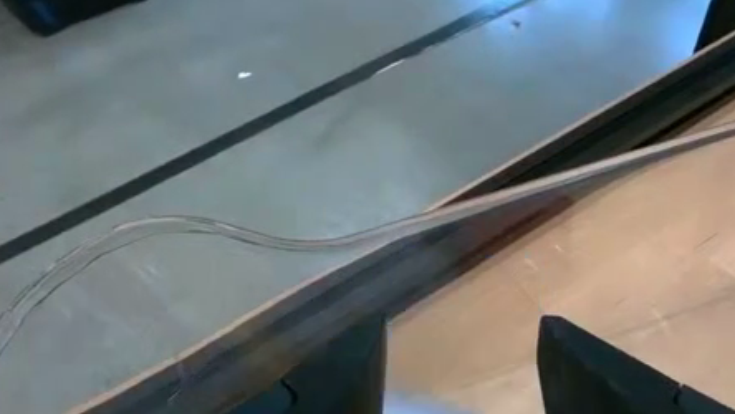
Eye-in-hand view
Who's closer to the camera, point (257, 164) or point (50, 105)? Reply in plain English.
Point (257, 164).
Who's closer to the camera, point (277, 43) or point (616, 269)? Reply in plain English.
Point (616, 269).
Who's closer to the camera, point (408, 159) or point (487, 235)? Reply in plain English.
Point (487, 235).
